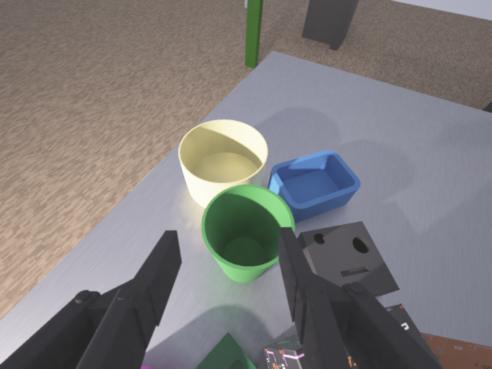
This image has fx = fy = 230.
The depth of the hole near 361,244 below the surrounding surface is 26 millimetres.
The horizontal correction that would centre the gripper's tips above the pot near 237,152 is 172 millimetres.
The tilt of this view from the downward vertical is 36 degrees.
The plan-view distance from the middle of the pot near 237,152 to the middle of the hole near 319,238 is 166 millimetres.
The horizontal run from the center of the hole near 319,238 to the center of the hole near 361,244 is 50 millimetres.
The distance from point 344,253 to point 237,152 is 227 millimetres.
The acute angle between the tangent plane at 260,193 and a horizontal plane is 83 degrees.
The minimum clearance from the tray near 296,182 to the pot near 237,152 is 9 millimetres.
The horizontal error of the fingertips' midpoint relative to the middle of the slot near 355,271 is 139 millimetres.
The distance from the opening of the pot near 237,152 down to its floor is 69 millimetres.
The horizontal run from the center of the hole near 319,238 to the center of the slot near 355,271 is 50 millimetres.
